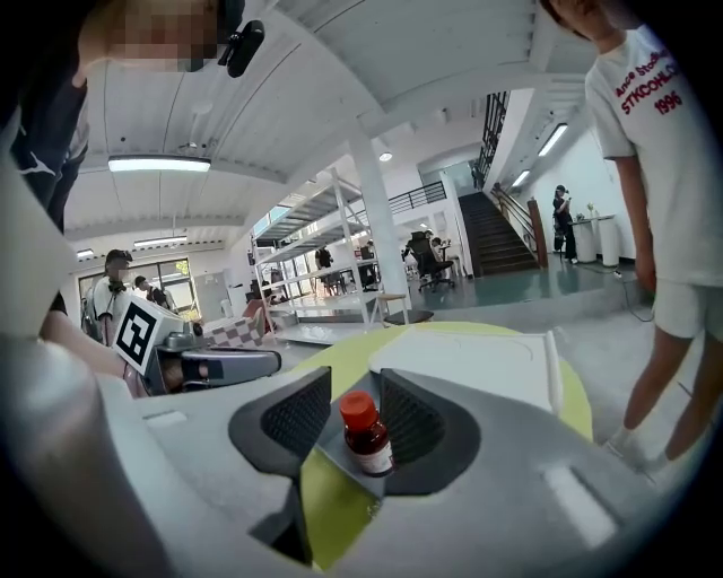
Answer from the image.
point 315,402–point 315,173 distance (m): 2.99
depth at point 393,251 (m): 1.86
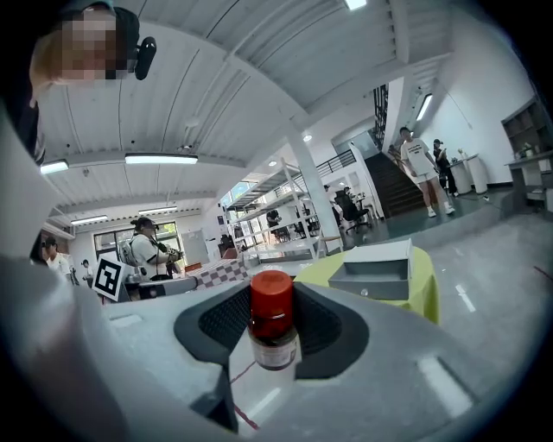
the red-capped bottle at 274,322–point 333,270 distance (m): 0.61
depth at point 170,154 (m): 1.64
